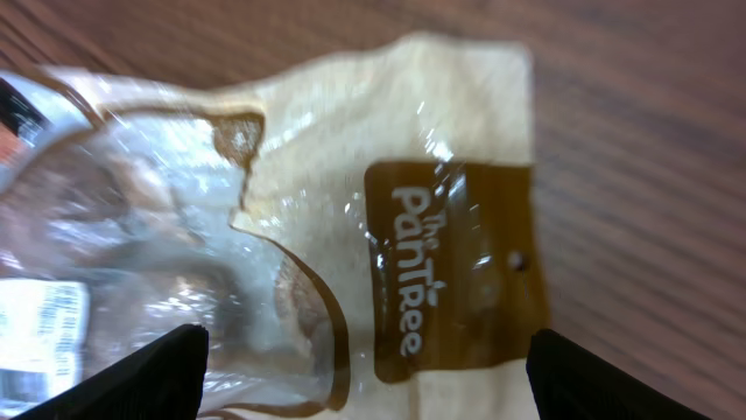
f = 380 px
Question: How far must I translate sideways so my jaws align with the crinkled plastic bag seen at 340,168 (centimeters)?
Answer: Left: 1.1 centimetres

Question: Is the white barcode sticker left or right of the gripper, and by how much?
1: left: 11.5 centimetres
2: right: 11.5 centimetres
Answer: 1: left: 11.5 centimetres

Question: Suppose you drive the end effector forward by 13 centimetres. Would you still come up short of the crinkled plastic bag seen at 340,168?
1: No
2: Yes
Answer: 1: No

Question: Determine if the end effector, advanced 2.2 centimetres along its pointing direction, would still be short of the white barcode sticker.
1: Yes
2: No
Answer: 1: Yes

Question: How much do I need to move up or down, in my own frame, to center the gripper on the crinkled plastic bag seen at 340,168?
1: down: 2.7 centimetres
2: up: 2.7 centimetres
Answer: 2: up: 2.7 centimetres

